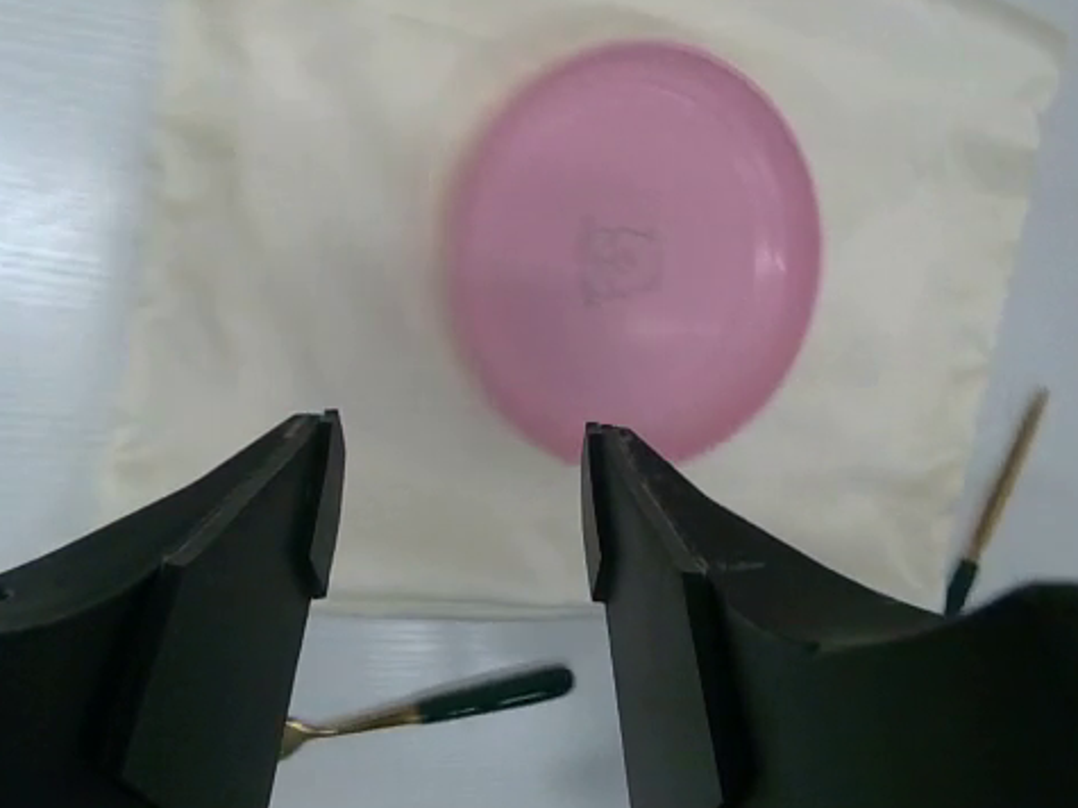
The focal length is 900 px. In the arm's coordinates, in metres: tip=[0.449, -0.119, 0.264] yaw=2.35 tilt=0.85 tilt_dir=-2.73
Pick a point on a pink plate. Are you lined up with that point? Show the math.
Pink plate: at (636, 221)
Where the gripper would land if lowered vertically: (264, 326)
Error right in the image ≈ 0.176 m
Error up in the image ≈ 0.047 m
Image right, in the arm's axes = (cos(yaw), sin(yaw)) = (cos(2.35), sin(2.35)) = (-0.703, 0.711)
Image up, in the arm's axes = (-sin(yaw), cos(yaw)) = (-0.711, -0.703)
Move = error right * image right + error up * image up = 0.176 * (-0.703, 0.711) + 0.047 * (-0.711, -0.703) = (-0.157, 0.092) m
Target = tip + move = (0.449, -0.119) + (-0.157, 0.092) = (0.292, -0.027) m
Length of the move = sqrt((-0.157)^2 + 0.092^2) = 0.182 m
Lined up (within 0.02 m)? 0.182 >= 0.02, so no
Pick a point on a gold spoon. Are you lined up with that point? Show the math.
Gold spoon: at (520, 686)
Where the gripper would land if lowered vertically: (264, 326)
Error right in the image ≈ 0.123 m
Error up in the image ≈ -0.185 m
Image right, in the arm's axes = (cos(yaw), sin(yaw)) = (cos(2.35), sin(2.35)) = (-0.703, 0.711)
Image up, in the arm's axes = (-sin(yaw), cos(yaw)) = (-0.711, -0.703)
Move = error right * image right + error up * image up = 0.123 * (-0.703, 0.711) + (-0.185) * (-0.711, -0.703) = (0.045, 0.218) m
Target = tip + move = (0.449, -0.119) + (0.045, 0.218) = (0.494, 0.099) m
Length of the move = sqrt(0.045^2 + 0.218^2) = 0.223 m
Lined up (within 0.02 m)? 0.223 >= 0.02, so no
